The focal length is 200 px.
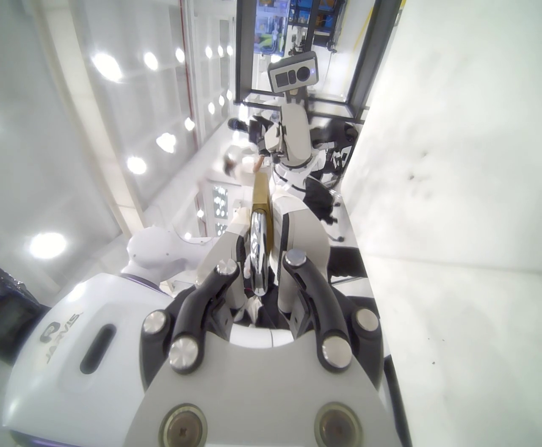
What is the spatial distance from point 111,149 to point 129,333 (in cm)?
362.3

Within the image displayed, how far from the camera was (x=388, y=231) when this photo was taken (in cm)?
30.3

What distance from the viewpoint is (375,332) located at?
0.219 ft

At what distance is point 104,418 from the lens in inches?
9.40

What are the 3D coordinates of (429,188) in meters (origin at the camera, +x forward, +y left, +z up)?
(0.233, -0.195, 0.031)

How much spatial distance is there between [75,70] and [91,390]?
3523 millimetres

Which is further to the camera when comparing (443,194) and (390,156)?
(390,156)

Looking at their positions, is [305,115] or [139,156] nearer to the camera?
[305,115]

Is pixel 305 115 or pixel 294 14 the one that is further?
pixel 294 14

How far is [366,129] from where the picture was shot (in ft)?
1.500

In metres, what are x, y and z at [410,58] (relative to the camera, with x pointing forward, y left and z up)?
(0.309, -0.236, 0.255)

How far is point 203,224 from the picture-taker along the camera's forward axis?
229.52 inches

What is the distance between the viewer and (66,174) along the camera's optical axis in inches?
103.28

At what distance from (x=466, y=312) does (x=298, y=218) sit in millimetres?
192

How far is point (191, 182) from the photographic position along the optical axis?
5015mm

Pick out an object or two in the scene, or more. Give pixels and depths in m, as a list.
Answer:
- chrome shackle (255, 249): 0.103 m

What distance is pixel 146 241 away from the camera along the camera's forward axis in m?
0.479

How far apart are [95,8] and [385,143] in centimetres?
403.2
